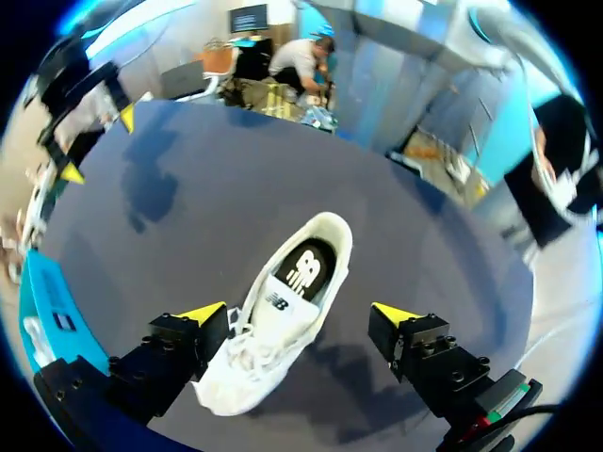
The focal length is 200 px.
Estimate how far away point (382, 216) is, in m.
0.328
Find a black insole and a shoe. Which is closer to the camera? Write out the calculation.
Black insole: pixel (306, 270), depth ≈ 19.9 cm
Shoe: pixel (289, 298), depth ≈ 16.4 cm
Comparison: 16.4 < 19.9
Answer: shoe
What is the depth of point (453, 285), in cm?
28.3
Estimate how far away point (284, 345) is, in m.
0.161
